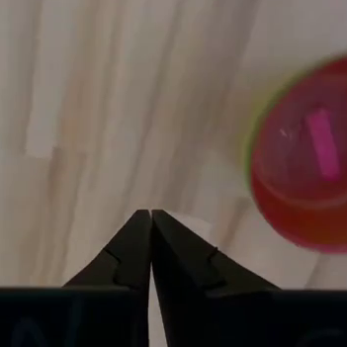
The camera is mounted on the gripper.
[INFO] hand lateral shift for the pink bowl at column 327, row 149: 5.3 inches right.
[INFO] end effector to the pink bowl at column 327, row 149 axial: 4.9 inches.
